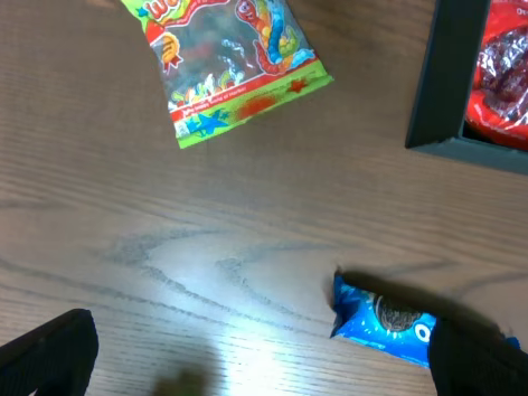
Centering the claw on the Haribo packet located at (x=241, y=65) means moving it 1.5 cm left and 4.2 cm up.
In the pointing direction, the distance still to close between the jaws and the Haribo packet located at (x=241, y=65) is 24.2 cm.
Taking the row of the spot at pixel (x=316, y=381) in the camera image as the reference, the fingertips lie above it.
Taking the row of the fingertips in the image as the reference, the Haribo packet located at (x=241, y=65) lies above it.
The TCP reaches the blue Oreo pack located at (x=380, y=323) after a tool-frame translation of 10.0 cm right, 15.0 cm down and 15.4 cm forward.
